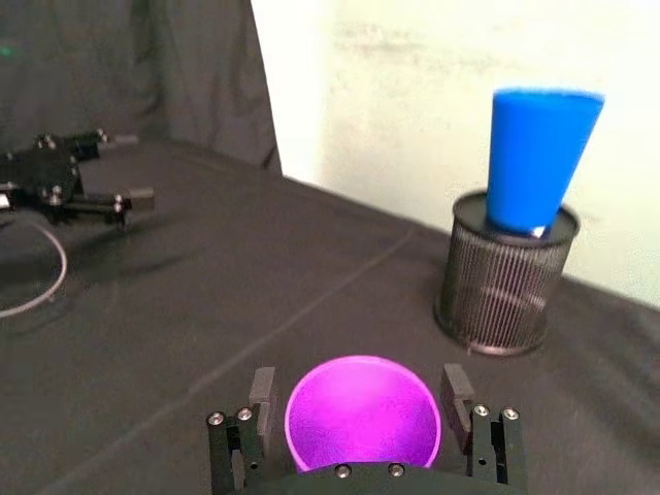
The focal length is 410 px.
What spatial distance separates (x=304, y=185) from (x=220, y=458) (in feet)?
1.63

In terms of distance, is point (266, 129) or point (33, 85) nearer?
point (33, 85)

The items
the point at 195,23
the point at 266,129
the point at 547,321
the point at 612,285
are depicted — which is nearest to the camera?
the point at 547,321

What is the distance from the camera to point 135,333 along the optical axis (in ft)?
1.07

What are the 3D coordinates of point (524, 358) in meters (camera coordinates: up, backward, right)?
(-0.082, -0.299, 0.144)

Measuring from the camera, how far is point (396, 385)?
0.548ft

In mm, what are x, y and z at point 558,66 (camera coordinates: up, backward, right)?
(249, -550, 313)

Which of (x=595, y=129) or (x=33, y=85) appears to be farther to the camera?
(x=33, y=85)

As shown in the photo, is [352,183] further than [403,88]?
Yes

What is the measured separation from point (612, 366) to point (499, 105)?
204 millimetres

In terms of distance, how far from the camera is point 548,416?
256 mm

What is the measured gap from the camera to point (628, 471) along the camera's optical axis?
0.23 metres

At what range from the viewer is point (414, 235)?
0.46 m

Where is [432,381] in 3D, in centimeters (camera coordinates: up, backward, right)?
(-9.3, -28.3, 7.2)

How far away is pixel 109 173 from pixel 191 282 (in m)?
0.37

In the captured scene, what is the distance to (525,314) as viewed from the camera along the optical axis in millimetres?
282

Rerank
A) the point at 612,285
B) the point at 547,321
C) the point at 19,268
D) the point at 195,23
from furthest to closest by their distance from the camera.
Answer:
the point at 195,23 > the point at 612,285 > the point at 19,268 > the point at 547,321

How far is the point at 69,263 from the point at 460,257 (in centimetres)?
38.4

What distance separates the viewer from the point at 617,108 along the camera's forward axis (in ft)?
1.71

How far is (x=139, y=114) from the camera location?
77.1 cm

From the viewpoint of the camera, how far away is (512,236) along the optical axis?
25.7cm

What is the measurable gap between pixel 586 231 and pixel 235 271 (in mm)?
523

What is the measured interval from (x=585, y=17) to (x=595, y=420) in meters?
0.50
